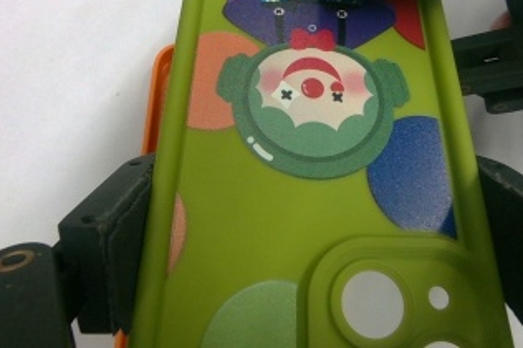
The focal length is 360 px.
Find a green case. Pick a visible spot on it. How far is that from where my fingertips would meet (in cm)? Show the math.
Where the fingertips would meet: at (308, 173), depth ≈ 11.4 cm
Green case: at (318, 246), depth ≈ 7.4 cm
Forward = object depth - fingertip depth = 7.4 - 11.4 = -4.0 cm
Right of the fingertips ≈ -0.1 cm
Down from the fingertips ≈ 1.2 cm
Total distance = sqrt(forward^2 + right^2 + down^2) = sqrt((-4.0)^2 + (-0.1)^2 + 1.2^2) = 4.2 cm
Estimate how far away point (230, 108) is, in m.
0.085
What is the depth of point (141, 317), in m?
0.068
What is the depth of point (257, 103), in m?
0.085
